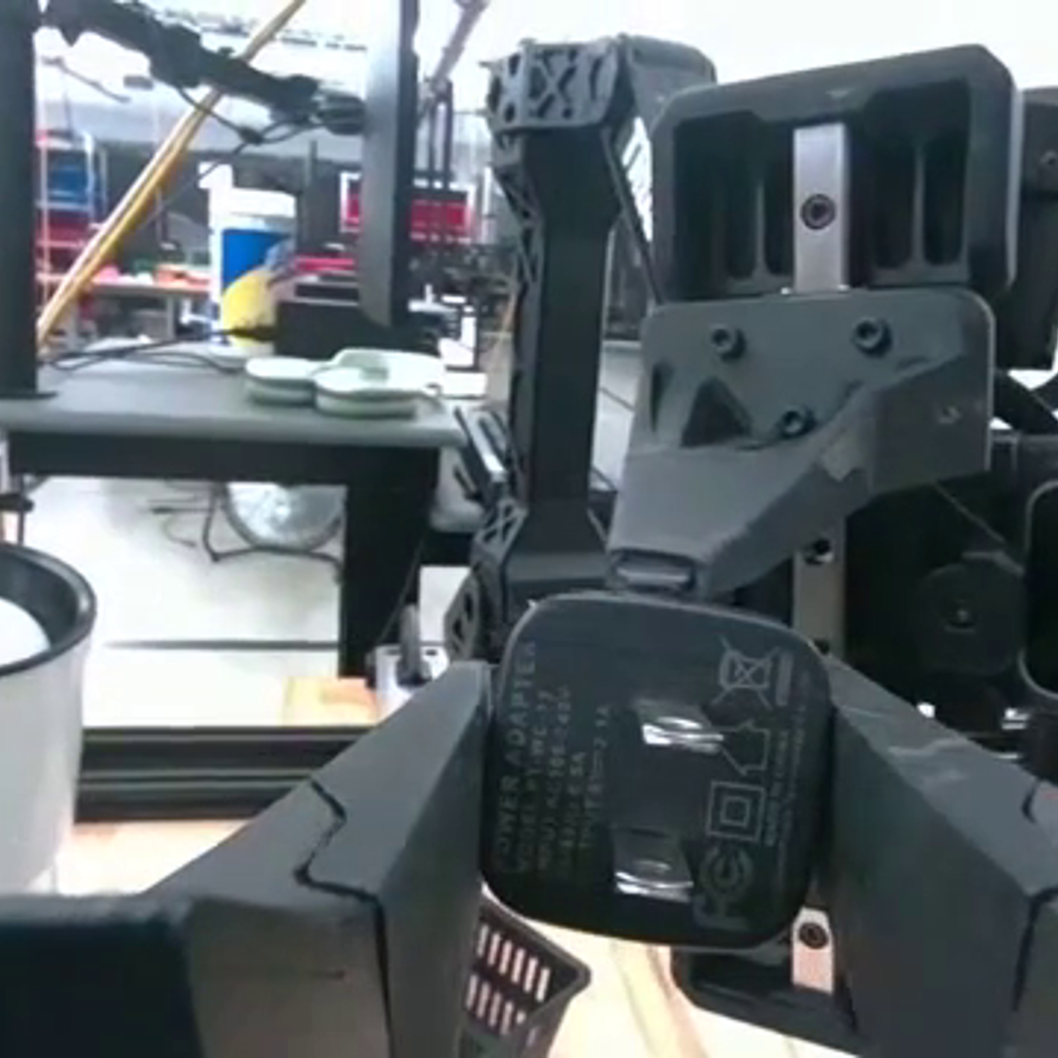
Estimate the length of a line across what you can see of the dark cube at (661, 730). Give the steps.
Actual size: about 3.3 cm
Opposite edges: (642, 939), (674, 603)
Size in the image = sqrt((674 - 642)^2 + (939 - 603)^2) = 338 px
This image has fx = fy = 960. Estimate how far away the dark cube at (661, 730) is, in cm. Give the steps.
Depth = focal length * actual size / size in the image = 960 * 3.3 / 338 = 9.4 cm
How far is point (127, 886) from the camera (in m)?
0.47
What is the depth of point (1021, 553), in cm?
18.0
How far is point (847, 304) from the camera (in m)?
0.16
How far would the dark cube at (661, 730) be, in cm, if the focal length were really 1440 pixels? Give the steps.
Depth = focal length * actual size / size in the image = 1440 * 3.3 / 338 = 14.1 cm
